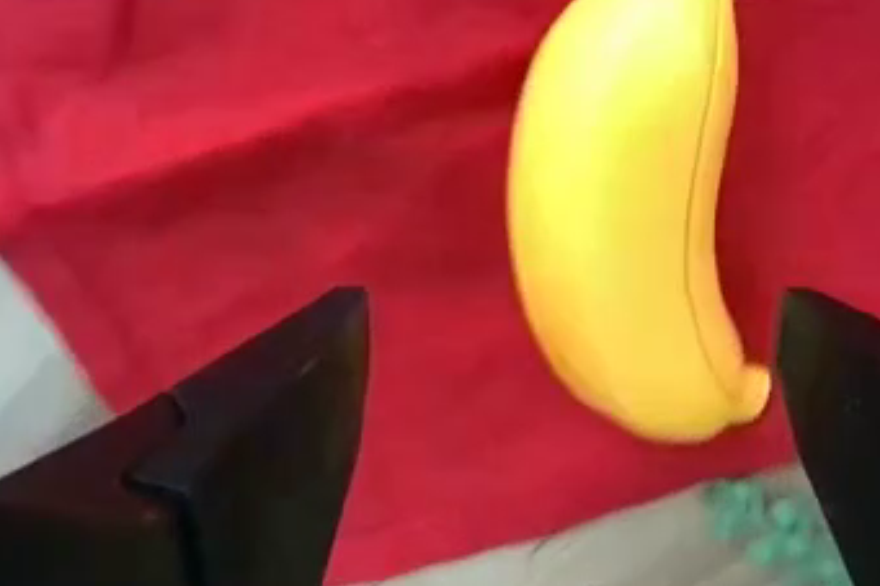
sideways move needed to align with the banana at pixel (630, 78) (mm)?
right 8 mm
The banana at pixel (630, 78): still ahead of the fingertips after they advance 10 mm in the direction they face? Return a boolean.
true
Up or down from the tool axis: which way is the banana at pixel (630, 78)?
up
